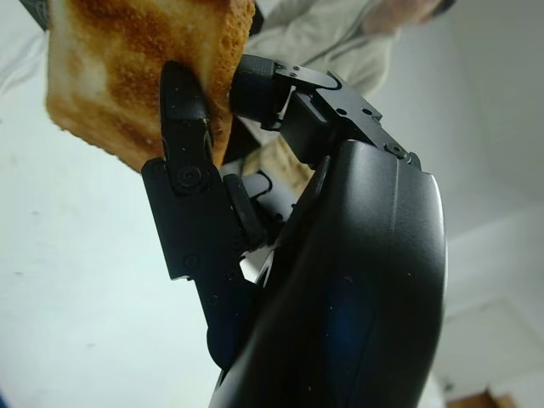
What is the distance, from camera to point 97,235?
1.074ft

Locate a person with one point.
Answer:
(322, 25)

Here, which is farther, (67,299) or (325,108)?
(67,299)

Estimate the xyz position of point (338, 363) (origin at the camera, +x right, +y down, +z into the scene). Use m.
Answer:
(0.014, 0.031, 0.049)

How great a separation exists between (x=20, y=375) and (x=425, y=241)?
0.304 metres

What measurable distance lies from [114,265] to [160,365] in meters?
0.137

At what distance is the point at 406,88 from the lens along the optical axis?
2.427 m

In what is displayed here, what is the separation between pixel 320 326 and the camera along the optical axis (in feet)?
0.170

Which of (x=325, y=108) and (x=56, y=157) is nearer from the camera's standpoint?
(x=325, y=108)

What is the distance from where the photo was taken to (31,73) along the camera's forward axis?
35.1 cm

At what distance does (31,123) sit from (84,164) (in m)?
0.074

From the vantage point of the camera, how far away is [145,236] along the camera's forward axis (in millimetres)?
403

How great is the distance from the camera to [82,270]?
0.290m

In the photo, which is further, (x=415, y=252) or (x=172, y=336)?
(x=172, y=336)

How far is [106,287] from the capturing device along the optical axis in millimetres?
307

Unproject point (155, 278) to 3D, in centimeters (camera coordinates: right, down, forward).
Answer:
(-16.3, 11.6, 38.1)

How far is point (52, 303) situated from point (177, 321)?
0.168 metres

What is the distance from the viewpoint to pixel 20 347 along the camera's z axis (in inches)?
8.20
